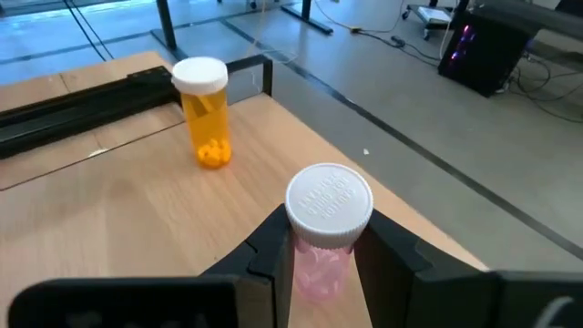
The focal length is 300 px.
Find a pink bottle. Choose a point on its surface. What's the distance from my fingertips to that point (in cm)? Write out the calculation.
Where the fingertips would meet: pixel (326, 214), depth ≈ 10.9 cm
Pink bottle: pixel (329, 194), depth ≈ 8.8 cm
Forward = object depth − fingertip depth = 8.8 − 10.9 = -2.1 cm
Right of the fingertips ≈ -0.1 cm
Down from the fingertips ≈ -0.9 cm
Total distance = √(forward² + right² + down²) = √((-2.1)² + (-0.1)² + (-0.9)²) = 2.3 cm
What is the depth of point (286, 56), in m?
2.370
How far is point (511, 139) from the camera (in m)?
1.845
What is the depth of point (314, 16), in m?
2.976
